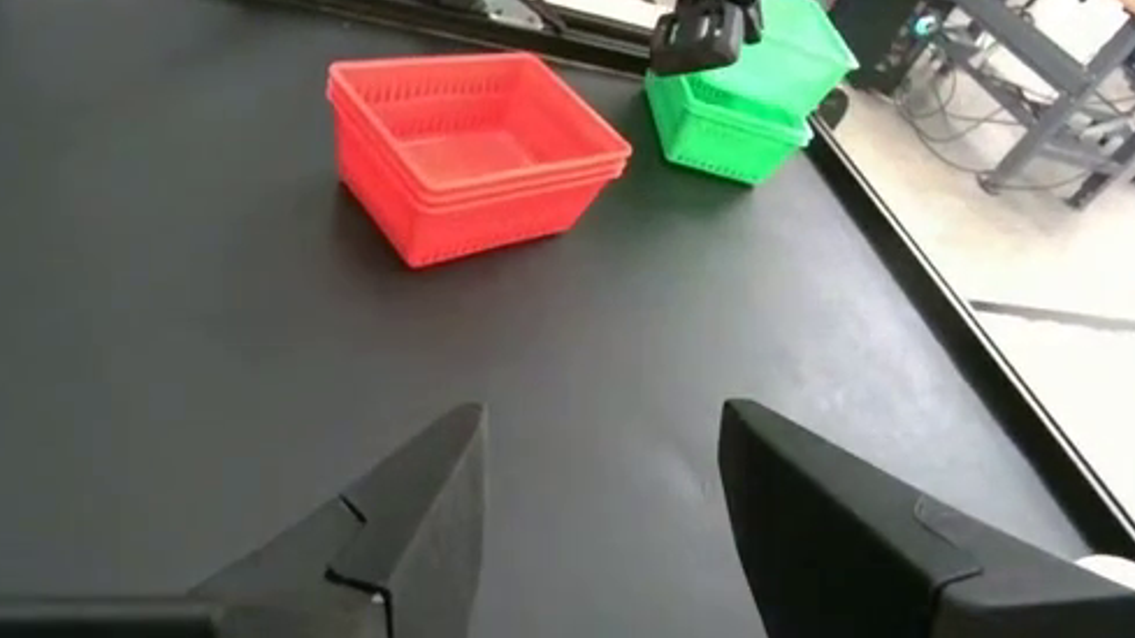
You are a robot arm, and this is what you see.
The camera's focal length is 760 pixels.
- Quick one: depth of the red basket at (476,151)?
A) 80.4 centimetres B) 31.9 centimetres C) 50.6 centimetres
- C
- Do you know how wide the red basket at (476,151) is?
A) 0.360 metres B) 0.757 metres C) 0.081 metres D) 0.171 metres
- D
